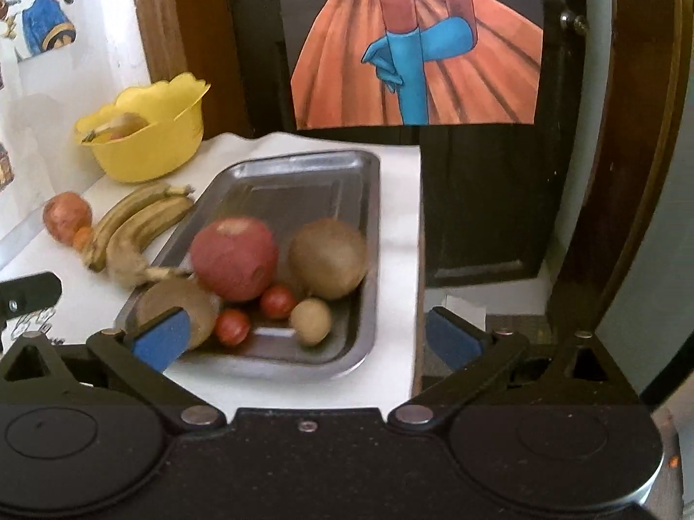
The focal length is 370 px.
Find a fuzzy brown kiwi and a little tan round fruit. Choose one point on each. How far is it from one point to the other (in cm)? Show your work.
Fuzzy brown kiwi: pixel (328, 257), depth ≈ 25.0 cm
Little tan round fruit: pixel (311, 320), depth ≈ 23.1 cm
Gap across the image ≈ 4.1 cm
Depth gap = 25.0 − 23.1 = 1.9 cm
Distance = √(gap across the image² + depth gap²) = √(4.1² + 1.9²) = 4.5 cm
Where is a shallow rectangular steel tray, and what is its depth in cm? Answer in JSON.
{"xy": [347, 179], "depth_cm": 41.4}
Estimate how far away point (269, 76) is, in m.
0.751
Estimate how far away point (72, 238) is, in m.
0.364
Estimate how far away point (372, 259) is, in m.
0.277
